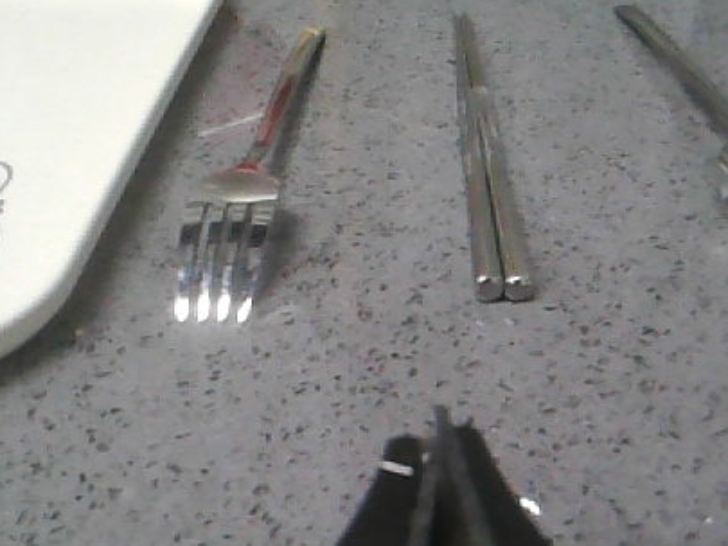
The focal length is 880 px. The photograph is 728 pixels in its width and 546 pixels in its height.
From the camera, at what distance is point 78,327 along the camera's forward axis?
0.709 feet

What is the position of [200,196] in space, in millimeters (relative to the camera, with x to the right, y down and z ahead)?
(-43, -20, 235)

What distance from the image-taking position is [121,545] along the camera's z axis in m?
0.166

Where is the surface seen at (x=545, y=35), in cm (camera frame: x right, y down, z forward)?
(7.3, -9.6, 35.3)

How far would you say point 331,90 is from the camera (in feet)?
1.046

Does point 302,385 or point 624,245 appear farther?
point 624,245

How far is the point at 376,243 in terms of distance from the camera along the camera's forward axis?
0.240 m

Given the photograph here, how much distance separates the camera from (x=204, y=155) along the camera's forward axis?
28.3cm

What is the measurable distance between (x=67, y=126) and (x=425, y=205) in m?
0.126

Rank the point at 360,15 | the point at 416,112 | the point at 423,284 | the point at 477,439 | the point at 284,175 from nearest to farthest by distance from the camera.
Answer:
the point at 477,439 < the point at 423,284 < the point at 284,175 < the point at 416,112 < the point at 360,15

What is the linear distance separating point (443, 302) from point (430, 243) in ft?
0.085

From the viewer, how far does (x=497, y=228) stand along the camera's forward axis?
0.782ft

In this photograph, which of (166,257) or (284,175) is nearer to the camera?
(166,257)

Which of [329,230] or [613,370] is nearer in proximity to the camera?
[613,370]

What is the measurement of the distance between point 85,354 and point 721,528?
14.1 cm

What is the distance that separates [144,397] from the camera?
19.6 centimetres

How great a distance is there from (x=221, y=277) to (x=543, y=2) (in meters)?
0.225

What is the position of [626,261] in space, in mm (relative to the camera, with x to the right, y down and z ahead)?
(69, -3, 228)

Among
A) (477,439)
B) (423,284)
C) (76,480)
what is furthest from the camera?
(423,284)

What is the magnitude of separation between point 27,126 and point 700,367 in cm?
22.4

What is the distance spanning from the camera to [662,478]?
17.0 centimetres

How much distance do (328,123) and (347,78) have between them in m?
0.036

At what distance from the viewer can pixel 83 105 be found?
311 mm
